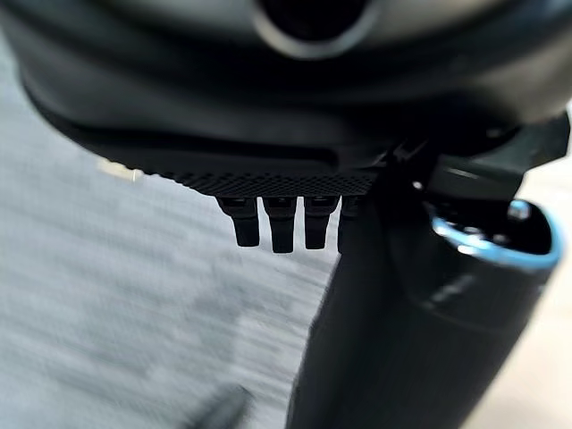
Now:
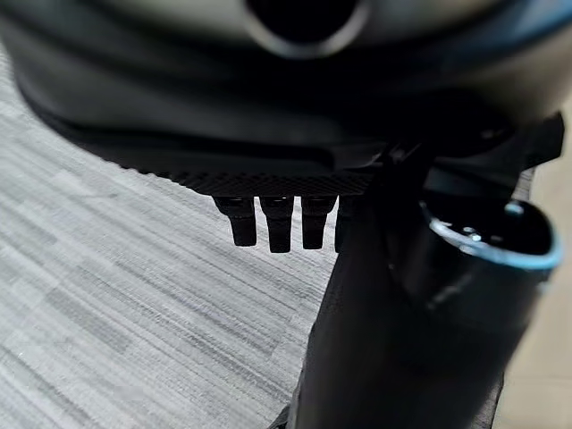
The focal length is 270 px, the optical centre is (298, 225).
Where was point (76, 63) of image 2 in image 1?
on the gripper
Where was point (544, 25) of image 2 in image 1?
on the gripper
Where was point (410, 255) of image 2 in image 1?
on the gripper
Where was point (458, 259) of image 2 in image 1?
on the gripper
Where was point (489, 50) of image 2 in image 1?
on the gripper
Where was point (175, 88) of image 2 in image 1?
on the gripper
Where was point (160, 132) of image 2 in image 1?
on the gripper
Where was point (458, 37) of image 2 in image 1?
on the gripper
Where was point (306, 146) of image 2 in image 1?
on the gripper
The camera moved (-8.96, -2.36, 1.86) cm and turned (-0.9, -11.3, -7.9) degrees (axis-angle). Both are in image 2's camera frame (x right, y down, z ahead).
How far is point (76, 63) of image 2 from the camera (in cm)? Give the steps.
In image 1: it moves with the camera, so can't triangulate
Estimated depth: about 4.8 cm
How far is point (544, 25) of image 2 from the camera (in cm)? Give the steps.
In image 1: it moves with the camera, so can't triangulate
Estimated depth: about 4.0 cm
